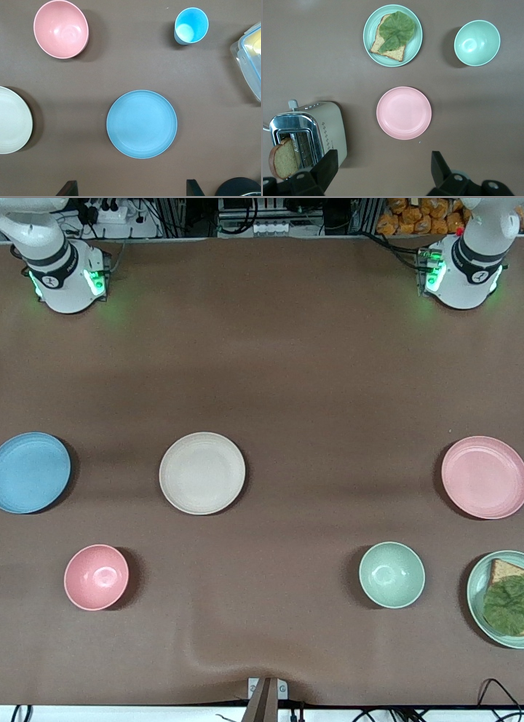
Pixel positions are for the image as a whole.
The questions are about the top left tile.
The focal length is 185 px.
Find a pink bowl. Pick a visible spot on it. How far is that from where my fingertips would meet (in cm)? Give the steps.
Where the fingertips would meet: pixel (132, 182), depth ≈ 16.4 cm
Pink bowl: pixel (61, 28), depth ≈ 48.6 cm
Forward = object depth - fingertip depth = 48.6 - 16.4 = 32.2 cm
Right of the fingertips ≈ -21.1 cm
Down from the fingertips ≈ -28.9 cm
Total distance = sqrt(forward^2 + right^2 + down^2) = sqrt(32.2^2 + (-21.1)^2 + (-28.9)^2) = 48.1 cm
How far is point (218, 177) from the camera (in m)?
0.57
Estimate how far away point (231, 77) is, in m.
0.52
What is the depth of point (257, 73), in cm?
44.3
